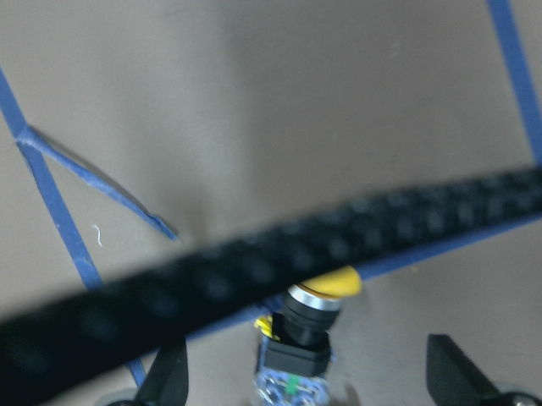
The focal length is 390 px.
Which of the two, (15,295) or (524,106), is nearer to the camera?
(524,106)

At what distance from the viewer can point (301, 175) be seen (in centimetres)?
18.7

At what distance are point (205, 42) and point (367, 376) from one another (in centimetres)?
18.4

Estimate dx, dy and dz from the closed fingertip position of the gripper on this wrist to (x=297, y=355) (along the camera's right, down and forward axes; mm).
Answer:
(0, 17, 33)

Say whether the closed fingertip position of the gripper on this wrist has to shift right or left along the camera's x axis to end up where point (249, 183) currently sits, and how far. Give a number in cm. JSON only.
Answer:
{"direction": "left", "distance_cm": 2.4}

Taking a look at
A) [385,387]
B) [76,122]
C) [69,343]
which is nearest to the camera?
[69,343]

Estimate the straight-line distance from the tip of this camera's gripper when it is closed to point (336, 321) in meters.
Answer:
0.044

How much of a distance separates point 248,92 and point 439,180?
0.325ft

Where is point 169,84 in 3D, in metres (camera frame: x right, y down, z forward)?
(-0.048, -0.055, 0.180)

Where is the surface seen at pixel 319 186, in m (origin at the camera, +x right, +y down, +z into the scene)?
(0.022, -0.009, 0.188)

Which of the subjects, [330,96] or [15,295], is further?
[15,295]

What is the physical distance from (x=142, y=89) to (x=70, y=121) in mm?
38

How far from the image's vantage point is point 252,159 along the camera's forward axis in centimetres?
18.6

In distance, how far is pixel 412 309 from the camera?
0.198m

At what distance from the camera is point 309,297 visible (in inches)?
7.30

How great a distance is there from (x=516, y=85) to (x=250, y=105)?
121 millimetres

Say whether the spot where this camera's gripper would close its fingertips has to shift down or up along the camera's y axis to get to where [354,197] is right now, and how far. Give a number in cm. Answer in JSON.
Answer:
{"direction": "up", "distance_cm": 6.1}

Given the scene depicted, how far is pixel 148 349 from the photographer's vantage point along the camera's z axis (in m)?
0.180

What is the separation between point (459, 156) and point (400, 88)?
42mm

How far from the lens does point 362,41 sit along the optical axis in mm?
175

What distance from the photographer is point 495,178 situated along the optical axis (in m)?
0.187

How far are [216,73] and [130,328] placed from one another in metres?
0.121

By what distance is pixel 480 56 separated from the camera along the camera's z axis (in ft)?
0.574

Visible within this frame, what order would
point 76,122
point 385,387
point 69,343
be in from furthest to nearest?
1. point 385,387
2. point 76,122
3. point 69,343

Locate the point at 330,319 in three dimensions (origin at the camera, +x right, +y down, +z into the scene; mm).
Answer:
(28, 55, 189)

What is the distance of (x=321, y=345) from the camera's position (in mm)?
192

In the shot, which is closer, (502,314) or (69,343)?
(69,343)
